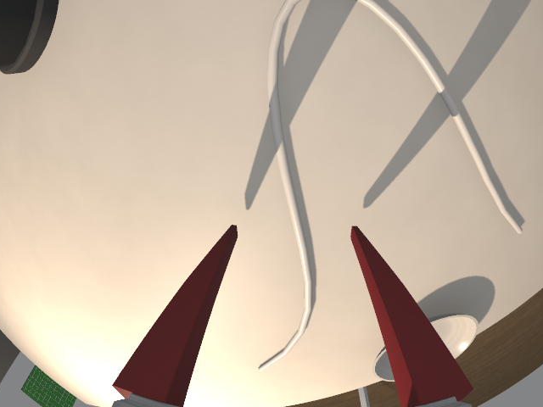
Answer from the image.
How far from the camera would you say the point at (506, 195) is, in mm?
148 millimetres
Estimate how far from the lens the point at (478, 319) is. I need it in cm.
21.2 centimetres
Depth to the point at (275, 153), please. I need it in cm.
15.2 centimetres
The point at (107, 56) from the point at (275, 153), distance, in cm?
13.7 centimetres
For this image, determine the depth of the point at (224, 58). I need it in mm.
130 millimetres
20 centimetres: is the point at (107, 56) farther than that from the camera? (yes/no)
no
